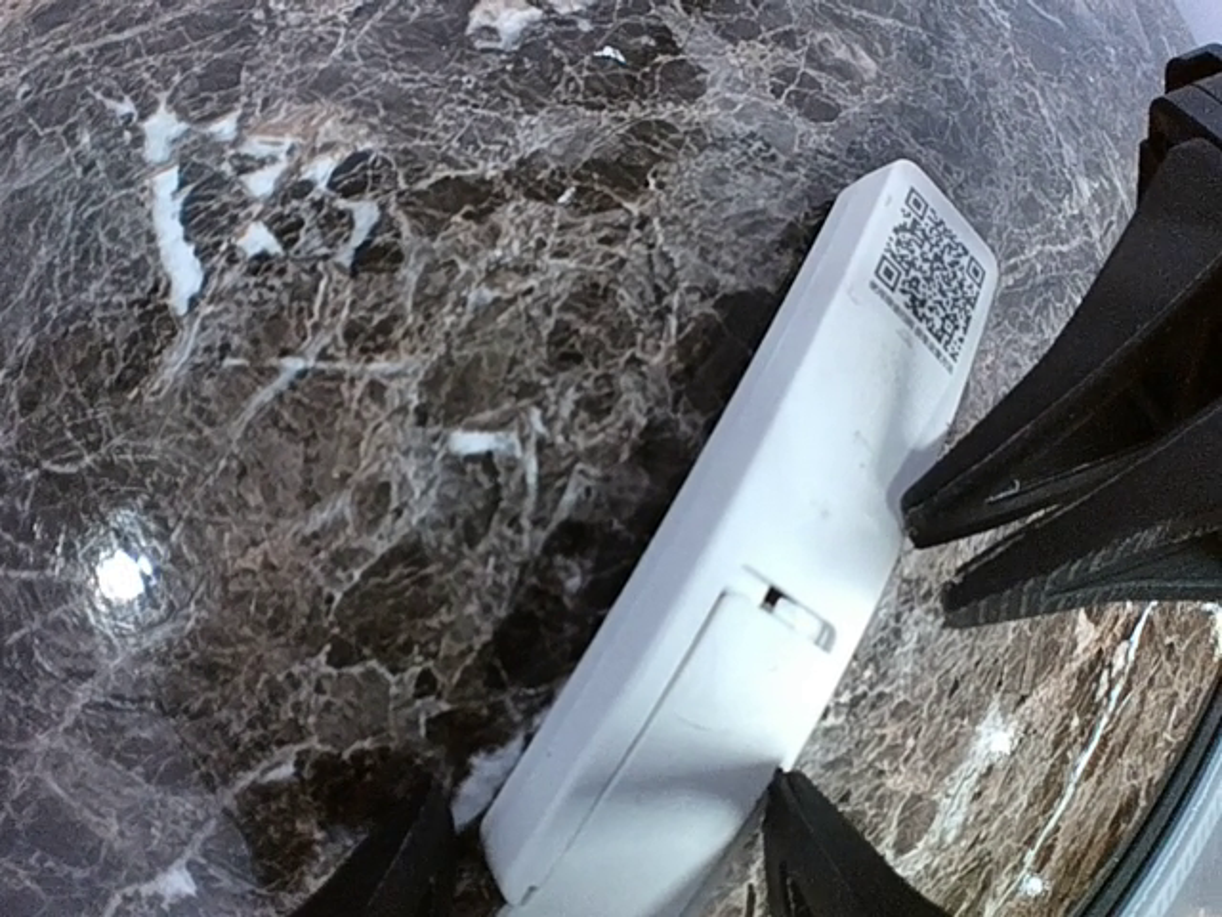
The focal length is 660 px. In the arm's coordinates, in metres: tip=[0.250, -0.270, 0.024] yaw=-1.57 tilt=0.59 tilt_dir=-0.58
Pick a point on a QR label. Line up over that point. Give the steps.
QR label: at (927, 276)
Where the gripper would land: (610, 808)
Offset right in the image ≈ 0.061 m
Offset up in the image ≈ 0.089 m
Image right, in the arm's axes = (cos(yaw), sin(yaw)) = (cos(-1.57), sin(-1.57)) = (0.001, -1.000)
Image up, in the arm's axes = (-sin(yaw), cos(yaw)) = (1.000, 0.001)
Move = offset right × image right + offset up × image up = 0.061 × (0.001, -1.000) + 0.089 × (1.000, 0.001) = (0.089, -0.061) m
Goal = tip + move = (0.250, -0.270) + (0.089, -0.061) = (0.339, -0.331) m
Length of the move = √(0.089² + (-0.061)²) = 0.108 m
Lined up before the move (within 0.02 m)? 0.108 ≥ 0.02, so no
